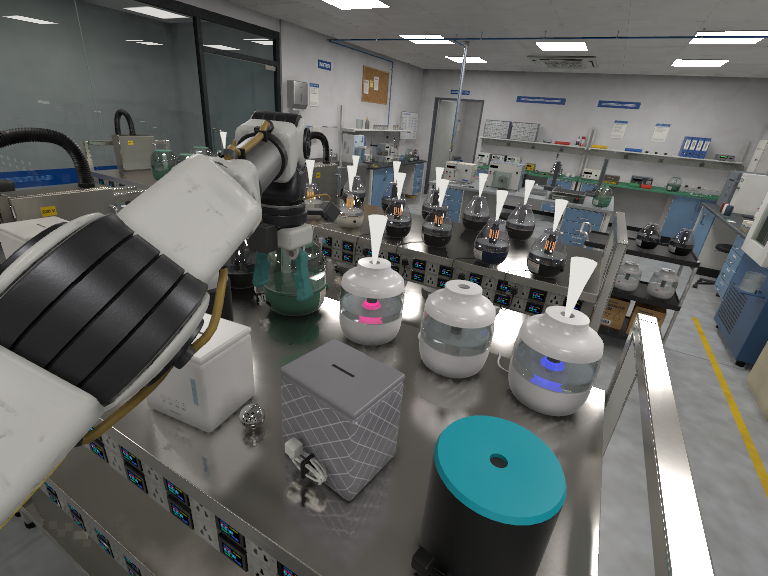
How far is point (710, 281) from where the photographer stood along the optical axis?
15.777ft

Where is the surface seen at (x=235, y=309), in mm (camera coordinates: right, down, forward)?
(-465, 67, 1214)

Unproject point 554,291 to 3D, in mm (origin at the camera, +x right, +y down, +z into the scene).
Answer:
(721, 15, 1637)

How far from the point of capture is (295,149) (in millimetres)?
441

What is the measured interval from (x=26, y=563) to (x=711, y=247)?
694.5 cm

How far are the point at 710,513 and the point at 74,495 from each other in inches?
104.47

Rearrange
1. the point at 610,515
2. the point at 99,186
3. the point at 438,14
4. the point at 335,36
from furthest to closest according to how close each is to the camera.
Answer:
the point at 335,36 → the point at 438,14 → the point at 610,515 → the point at 99,186

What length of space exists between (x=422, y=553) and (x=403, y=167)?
7869 millimetres

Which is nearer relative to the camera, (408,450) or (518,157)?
(408,450)

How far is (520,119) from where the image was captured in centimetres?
779.2

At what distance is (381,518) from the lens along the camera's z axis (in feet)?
2.042

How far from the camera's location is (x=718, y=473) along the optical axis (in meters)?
2.132

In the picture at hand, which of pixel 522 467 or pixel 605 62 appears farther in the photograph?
pixel 605 62

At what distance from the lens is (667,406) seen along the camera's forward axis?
0.583m

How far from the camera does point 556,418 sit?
34.30 inches

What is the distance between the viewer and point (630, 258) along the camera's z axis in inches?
226.86

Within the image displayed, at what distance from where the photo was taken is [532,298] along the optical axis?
1701 mm

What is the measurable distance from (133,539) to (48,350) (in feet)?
3.722

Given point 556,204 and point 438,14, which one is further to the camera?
point 438,14

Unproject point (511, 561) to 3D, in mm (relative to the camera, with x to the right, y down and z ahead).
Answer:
(152, 327, 463)

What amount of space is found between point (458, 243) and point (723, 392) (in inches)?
95.96

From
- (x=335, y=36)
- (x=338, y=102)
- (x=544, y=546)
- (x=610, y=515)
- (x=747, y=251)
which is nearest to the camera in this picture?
(x=544, y=546)

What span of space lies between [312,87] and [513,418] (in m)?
5.858
